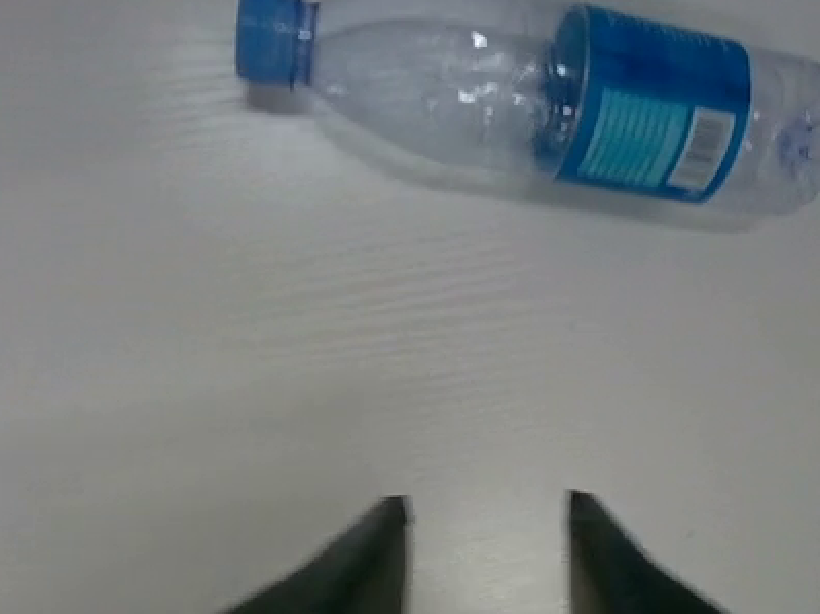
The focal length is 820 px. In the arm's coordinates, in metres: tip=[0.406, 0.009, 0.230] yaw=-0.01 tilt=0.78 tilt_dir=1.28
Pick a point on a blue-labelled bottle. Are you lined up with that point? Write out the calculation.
Blue-labelled bottle: at (553, 97)
Going straight down, the gripper lands at: (376, 393)
Offset right in the picture ≈ 0.065 m
Offset up in the picture ≈ 0.113 m
Picture right, in the arm's axes = (cos(yaw), sin(yaw)) = (cos(-0.01), sin(-0.01)) = (1.000, -0.010)
Picture up, in the arm's axes = (-sin(yaw), cos(yaw)) = (0.010, 1.000)
Move = offset right * picture right + offset up * picture up = 0.065 * (1.000, -0.010) + 0.113 * (0.010, 1.000) = (0.066, 0.112) m
New position = tip + move = (0.406, 0.009) + (0.066, 0.112) = (0.472, 0.121) m
Length of the move = sqrt(0.066^2 + 0.112^2) = 0.130 m
Lined up (within 0.02 m)? 0.130 >= 0.02, so no
